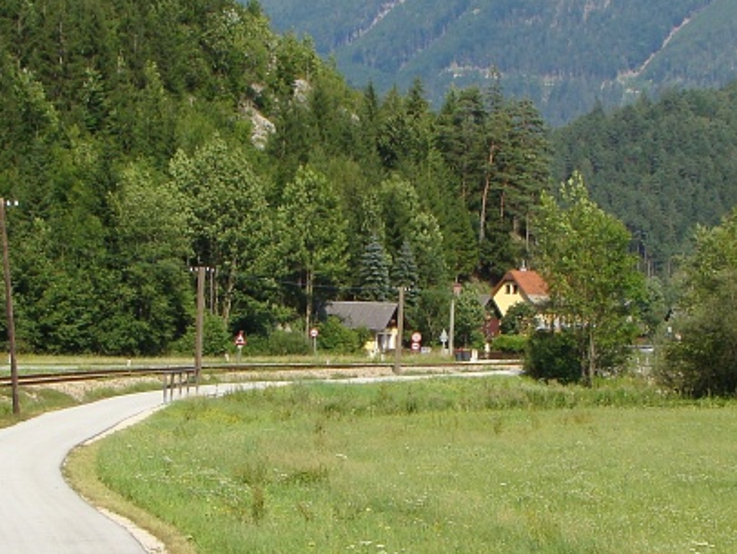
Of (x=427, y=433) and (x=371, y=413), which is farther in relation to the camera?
(x=371, y=413)

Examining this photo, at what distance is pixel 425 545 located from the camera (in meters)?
18.0

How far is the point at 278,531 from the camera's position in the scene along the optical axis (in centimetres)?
1919

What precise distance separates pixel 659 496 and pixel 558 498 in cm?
225

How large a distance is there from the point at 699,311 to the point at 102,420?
3481cm

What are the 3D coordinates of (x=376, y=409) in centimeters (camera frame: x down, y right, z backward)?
(541, 34, -5229)

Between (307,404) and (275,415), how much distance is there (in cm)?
473

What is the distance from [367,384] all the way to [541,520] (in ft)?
148

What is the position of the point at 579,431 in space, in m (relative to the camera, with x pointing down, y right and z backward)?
(5.36, 7.35, -44.26)

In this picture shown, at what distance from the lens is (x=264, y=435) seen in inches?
1547

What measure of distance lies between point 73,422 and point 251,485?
18.1 meters

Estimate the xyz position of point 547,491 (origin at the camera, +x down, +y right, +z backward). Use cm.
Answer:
(438, 365, -2600)

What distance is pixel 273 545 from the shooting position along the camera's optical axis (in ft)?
58.0

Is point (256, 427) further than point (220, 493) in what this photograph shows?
Yes

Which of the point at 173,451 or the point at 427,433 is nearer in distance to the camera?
the point at 173,451

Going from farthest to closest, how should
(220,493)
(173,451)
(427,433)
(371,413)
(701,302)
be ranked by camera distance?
(701,302) > (371,413) > (427,433) > (173,451) > (220,493)

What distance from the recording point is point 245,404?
51.1m

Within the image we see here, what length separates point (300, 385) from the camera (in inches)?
2455

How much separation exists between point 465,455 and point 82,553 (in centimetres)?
1729

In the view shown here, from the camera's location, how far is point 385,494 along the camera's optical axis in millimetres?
24036

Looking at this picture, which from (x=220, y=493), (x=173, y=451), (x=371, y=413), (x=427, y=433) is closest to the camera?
(x=220, y=493)

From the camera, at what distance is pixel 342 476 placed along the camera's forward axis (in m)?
27.5

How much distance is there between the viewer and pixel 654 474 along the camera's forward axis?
2950 cm
